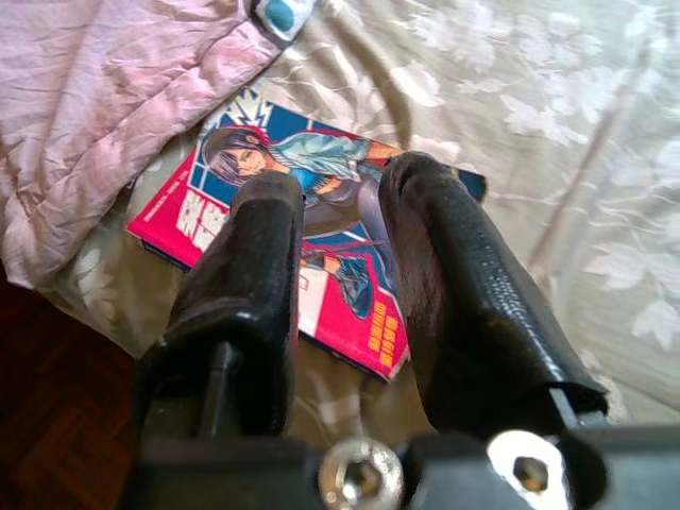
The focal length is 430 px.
I want the one farther from the camera, the spot at pixel (175, 223) or the spot at pixel (46, 347).
A: the spot at pixel (46, 347) B: the spot at pixel (175, 223)
=> A
Given 700 mm, is the spot at pixel (164, 205) nearer the camera than that?
A: Yes B: No
=> A
hey which is further back, the spot at pixel (170, 253) or the spot at pixel (48, 358)
A: the spot at pixel (48, 358) B: the spot at pixel (170, 253)
=> A
Find the depth of the comic book @ (318, 211).
A: 919 mm B: 634 mm C: 302 mm D: 438 mm
=> C
How much distance separates the camera from the spot at pixel (260, 66)?
A: 175 mm B: 379 mm
=> B
Estimate the true distance between the comic book @ (318, 211) and the spot at pixel (48, 358).
A: 752 mm B: 202 mm C: 390 mm
=> A
